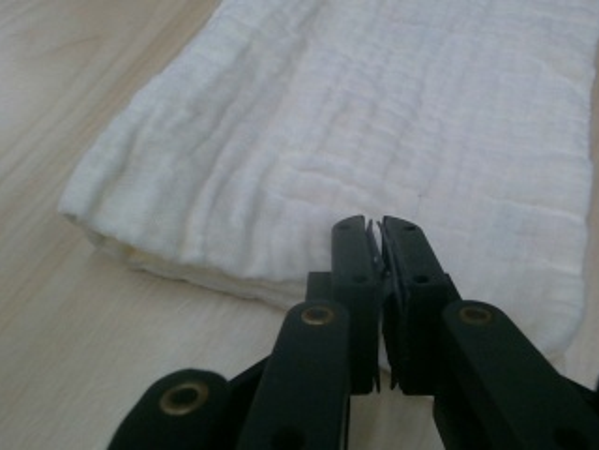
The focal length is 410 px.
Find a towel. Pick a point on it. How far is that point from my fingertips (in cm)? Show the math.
Where the fingertips would meet: pixel (369, 252), depth: about 11.4 cm
Towel: pixel (334, 109), depth: about 13.9 cm
Forward = object depth - fingertip depth = 13.9 - 11.4 = 2.5 cm
Right of the fingertips: about -1.0 cm
Down from the fingertips: about -4.7 cm
Distance = sqrt(forward^2 + right^2 + down^2) = sqrt(2.5^2 + (-1.0)^2 + (-4.7)^2) = 5.4 cm
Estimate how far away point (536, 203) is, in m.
0.133
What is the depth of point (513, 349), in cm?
6.1
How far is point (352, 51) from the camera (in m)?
0.156
